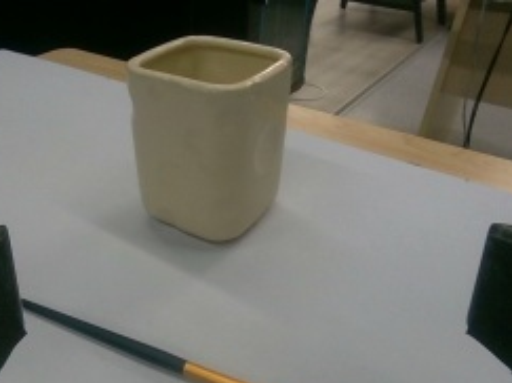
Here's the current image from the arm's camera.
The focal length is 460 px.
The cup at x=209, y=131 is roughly 9.5cm across.
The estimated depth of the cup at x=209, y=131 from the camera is 25.1cm.
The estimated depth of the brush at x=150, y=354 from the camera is 23.5cm.
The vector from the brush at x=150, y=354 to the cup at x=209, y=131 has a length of 12.4cm.
